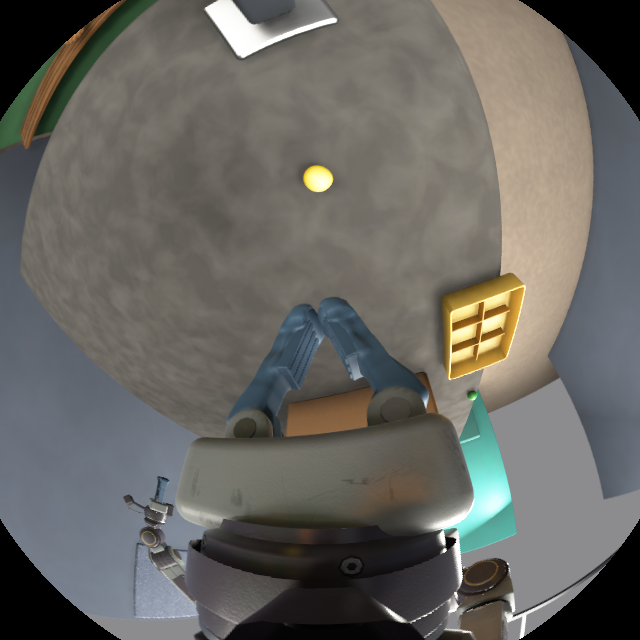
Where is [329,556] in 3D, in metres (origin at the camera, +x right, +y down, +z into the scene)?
(0.001, 0.036, 0.021)

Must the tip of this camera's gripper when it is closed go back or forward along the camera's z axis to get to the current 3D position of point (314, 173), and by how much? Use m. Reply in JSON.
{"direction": "forward", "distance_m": 0.045}

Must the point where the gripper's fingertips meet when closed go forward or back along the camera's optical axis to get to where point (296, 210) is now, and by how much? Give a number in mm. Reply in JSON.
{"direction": "forward", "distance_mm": 88}

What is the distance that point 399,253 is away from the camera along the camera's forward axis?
0.241m

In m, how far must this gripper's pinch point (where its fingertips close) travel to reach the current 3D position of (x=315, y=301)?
0.168

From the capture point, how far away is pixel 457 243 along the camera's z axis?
226 millimetres

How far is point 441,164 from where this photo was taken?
0.551 ft

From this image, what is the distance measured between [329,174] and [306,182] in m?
0.022

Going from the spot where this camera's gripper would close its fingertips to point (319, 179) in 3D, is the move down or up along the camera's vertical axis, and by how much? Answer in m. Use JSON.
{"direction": "up", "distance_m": 0.119}

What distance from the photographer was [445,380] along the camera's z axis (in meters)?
0.424

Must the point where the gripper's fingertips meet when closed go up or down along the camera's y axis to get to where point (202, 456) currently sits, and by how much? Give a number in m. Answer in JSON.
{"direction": "down", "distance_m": 0.038}

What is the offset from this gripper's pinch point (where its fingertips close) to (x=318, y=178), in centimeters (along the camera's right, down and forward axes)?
(-0.2, -12.0, 4.6)

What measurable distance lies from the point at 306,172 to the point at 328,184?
0.023 metres

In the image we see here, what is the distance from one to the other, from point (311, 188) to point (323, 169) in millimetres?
21

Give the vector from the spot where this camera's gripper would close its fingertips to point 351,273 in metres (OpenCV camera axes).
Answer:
(0.036, -0.053, 0.138)

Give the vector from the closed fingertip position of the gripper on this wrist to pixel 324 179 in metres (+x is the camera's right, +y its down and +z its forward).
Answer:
(0.003, -0.120, 0.048)

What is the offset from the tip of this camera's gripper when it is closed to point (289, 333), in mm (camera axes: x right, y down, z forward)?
(-15, 8, -18)

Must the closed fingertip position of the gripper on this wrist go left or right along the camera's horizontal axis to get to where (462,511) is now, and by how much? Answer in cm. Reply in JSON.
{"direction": "right", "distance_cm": 2.6}

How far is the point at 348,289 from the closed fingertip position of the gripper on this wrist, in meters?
0.161

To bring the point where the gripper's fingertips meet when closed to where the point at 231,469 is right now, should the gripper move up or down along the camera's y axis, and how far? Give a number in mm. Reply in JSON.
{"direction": "down", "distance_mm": 38}
